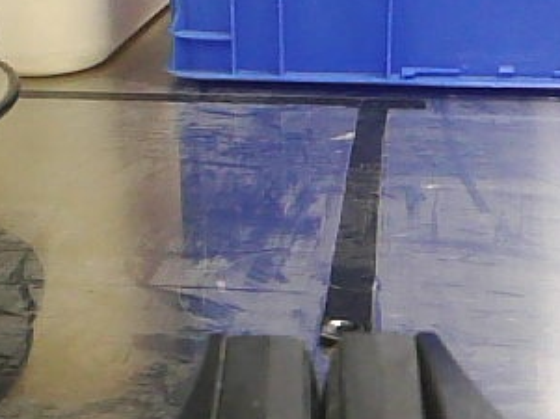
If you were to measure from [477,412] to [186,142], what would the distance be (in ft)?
1.270

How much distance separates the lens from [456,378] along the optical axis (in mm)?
100

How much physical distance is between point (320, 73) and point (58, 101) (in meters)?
0.155

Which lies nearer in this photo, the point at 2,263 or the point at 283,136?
the point at 2,263

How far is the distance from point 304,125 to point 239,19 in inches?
3.72

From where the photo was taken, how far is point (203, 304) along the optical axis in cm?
32.7

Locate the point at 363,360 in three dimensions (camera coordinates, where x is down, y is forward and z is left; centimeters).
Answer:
(1.7, 10.2, -0.9)

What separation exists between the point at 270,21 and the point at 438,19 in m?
0.098

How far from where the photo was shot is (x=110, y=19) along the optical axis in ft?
1.969

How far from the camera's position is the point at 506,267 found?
34.3cm

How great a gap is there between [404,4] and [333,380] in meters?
0.450

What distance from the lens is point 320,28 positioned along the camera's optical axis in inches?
21.14

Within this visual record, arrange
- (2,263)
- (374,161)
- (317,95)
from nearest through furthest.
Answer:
(2,263) → (374,161) → (317,95)

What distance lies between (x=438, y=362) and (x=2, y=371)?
0.222 m

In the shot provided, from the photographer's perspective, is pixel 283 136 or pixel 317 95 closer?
pixel 283 136

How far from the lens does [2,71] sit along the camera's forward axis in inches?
16.35

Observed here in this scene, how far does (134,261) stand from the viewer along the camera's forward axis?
356mm

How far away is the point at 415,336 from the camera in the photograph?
4.23 inches

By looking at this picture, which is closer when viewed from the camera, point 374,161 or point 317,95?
point 374,161

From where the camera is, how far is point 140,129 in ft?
1.603

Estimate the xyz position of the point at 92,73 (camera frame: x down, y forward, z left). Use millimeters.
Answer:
(-87, 586, 119)

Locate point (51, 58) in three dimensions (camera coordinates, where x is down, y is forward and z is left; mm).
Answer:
(-95, 579, 143)

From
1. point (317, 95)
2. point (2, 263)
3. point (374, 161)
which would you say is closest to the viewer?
point (2, 263)
